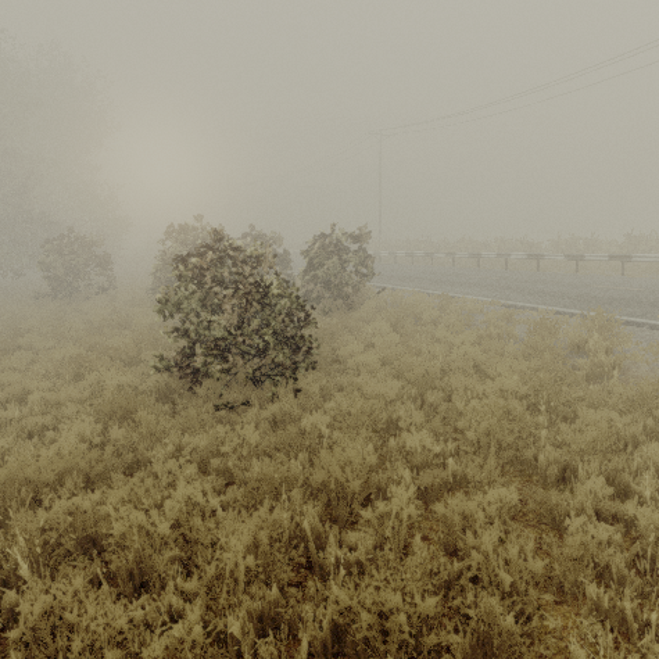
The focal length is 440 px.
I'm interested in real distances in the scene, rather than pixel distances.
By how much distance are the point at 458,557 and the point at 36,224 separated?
31.9 metres

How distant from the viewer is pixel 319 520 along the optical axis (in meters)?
4.44

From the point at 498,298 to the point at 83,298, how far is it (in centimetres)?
1963

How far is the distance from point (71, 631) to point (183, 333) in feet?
17.6

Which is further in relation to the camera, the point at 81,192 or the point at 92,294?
the point at 81,192

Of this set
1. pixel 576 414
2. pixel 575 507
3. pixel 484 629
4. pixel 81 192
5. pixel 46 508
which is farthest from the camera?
pixel 81 192

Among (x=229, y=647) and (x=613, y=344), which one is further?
(x=613, y=344)

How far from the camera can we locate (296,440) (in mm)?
5651

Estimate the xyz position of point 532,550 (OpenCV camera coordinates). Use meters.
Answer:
(1.66, 1.78, 3.69)

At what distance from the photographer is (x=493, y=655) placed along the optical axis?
3.12 meters

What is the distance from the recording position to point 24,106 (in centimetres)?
2812

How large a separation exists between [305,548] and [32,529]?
241 centimetres

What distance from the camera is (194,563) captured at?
4316mm

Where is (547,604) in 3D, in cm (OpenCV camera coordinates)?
(169, 210, 353)

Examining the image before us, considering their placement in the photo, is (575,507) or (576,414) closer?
(575,507)

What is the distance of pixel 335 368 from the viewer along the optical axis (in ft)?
28.6

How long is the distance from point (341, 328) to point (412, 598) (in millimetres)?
9124

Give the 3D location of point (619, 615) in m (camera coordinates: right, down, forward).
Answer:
(2.07, 2.02, 3.23)

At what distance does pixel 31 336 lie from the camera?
1297 centimetres

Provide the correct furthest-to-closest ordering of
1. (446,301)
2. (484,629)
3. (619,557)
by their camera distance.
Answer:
(446,301), (619,557), (484,629)

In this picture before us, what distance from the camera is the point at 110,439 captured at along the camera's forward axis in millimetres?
6687
